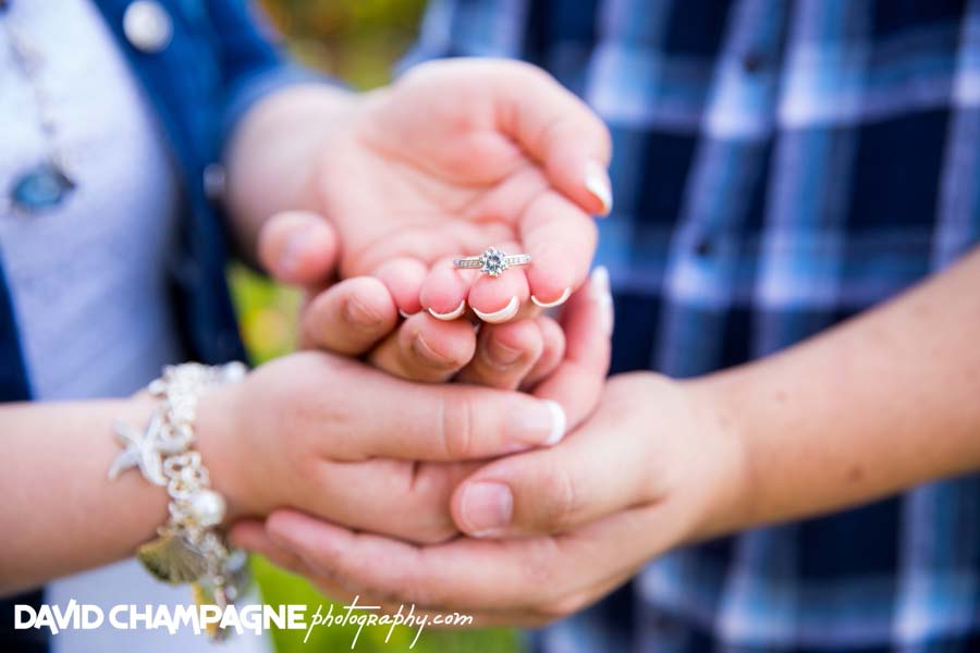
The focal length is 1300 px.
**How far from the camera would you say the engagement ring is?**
35.3 cm

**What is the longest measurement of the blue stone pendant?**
1.8 cm

